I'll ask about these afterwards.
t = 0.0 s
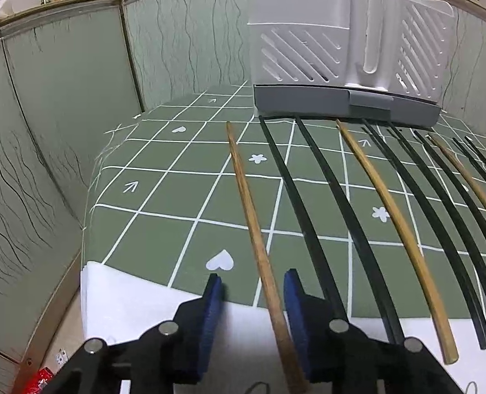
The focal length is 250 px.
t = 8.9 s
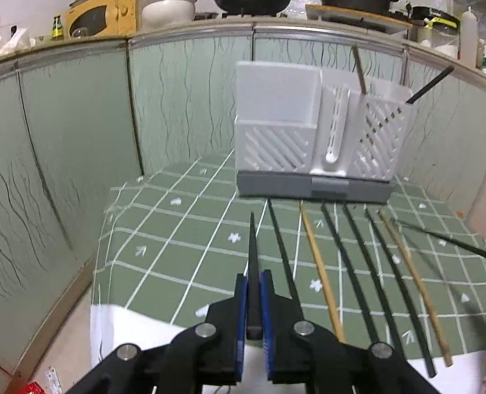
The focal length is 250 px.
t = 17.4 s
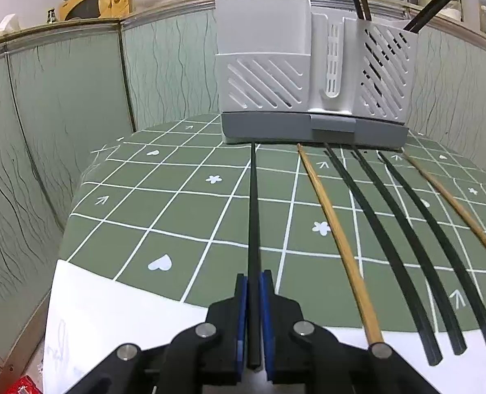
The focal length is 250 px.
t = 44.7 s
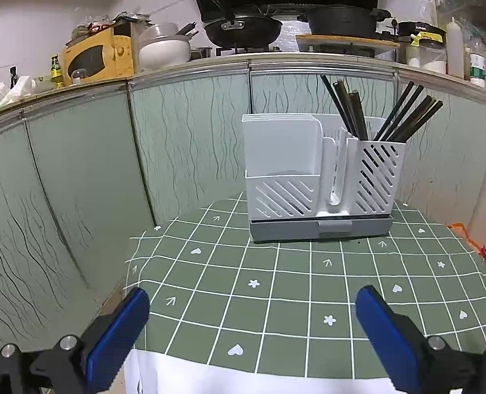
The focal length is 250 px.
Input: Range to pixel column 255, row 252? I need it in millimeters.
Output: 366
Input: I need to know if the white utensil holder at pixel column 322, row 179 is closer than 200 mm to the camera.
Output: No
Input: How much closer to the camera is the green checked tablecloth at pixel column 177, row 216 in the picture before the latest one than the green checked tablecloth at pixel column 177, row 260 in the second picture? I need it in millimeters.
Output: 68
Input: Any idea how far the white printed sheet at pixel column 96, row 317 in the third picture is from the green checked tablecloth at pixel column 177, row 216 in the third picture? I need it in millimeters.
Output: 97
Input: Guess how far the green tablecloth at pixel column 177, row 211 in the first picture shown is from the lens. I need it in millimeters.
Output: 169
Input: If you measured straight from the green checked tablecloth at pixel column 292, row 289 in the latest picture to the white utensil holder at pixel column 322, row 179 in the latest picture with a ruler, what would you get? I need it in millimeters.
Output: 159
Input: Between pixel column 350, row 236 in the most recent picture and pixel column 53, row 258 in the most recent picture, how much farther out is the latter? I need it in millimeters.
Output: 156
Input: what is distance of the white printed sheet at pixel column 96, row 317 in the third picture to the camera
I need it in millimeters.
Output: 111
